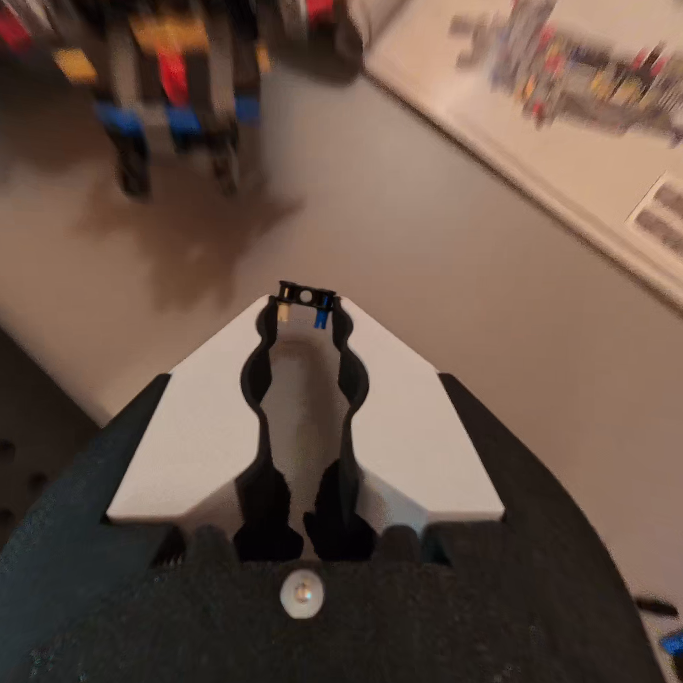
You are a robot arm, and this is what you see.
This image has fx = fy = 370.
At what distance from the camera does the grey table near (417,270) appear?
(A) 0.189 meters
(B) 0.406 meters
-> (A)
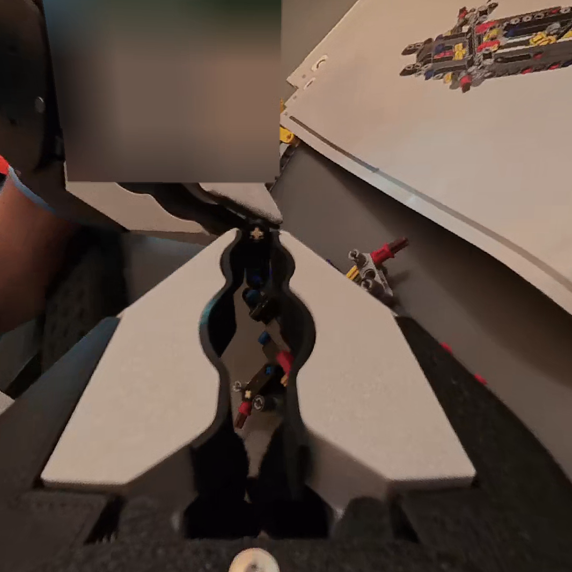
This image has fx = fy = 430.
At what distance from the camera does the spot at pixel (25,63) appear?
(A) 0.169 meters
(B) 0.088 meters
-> (A)
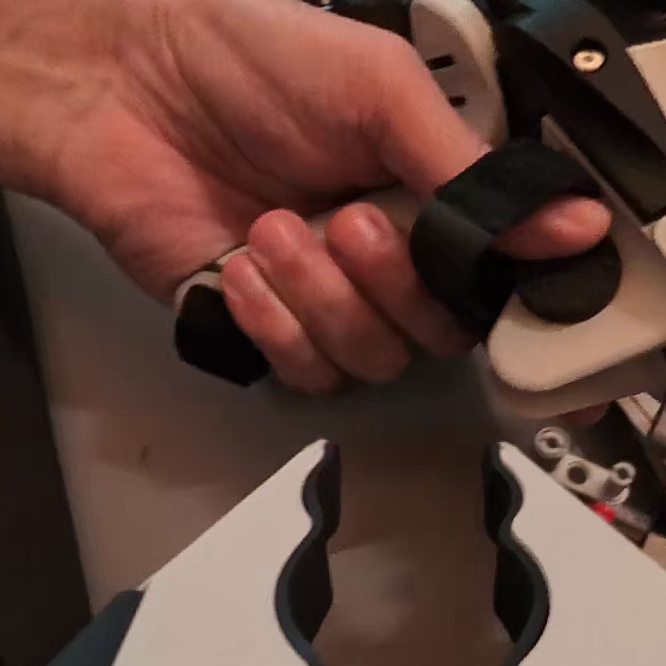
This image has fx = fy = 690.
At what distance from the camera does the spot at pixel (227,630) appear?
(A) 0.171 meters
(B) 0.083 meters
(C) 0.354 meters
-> (B)
